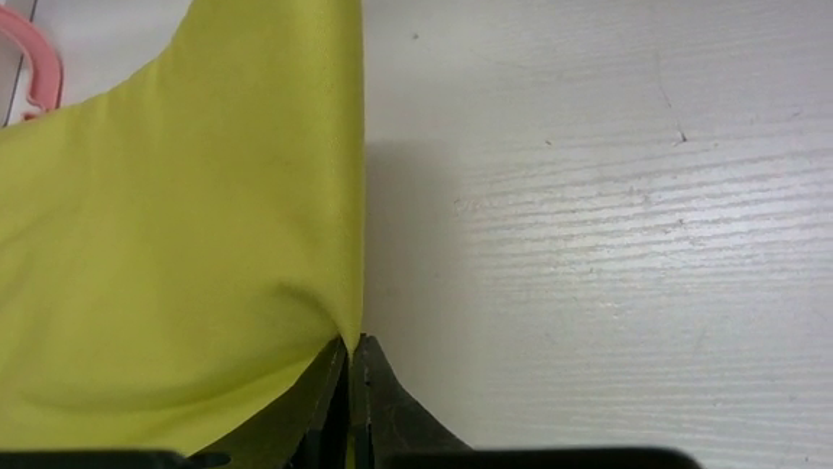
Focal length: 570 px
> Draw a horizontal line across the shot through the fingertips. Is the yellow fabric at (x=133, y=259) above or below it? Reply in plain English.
In the shot, the yellow fabric at (x=133, y=259) is above the fingertips.
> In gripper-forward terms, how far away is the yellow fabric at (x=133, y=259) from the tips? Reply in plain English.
To be level with the yellow fabric at (x=133, y=259), the gripper must still advance 8.0 cm.
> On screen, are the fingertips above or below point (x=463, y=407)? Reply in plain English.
In the 2D image, the fingertips are above point (x=463, y=407).
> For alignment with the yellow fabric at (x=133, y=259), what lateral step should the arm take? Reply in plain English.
The side offset from the fingertips to the yellow fabric at (x=133, y=259) works out to 9.6 cm to the left.
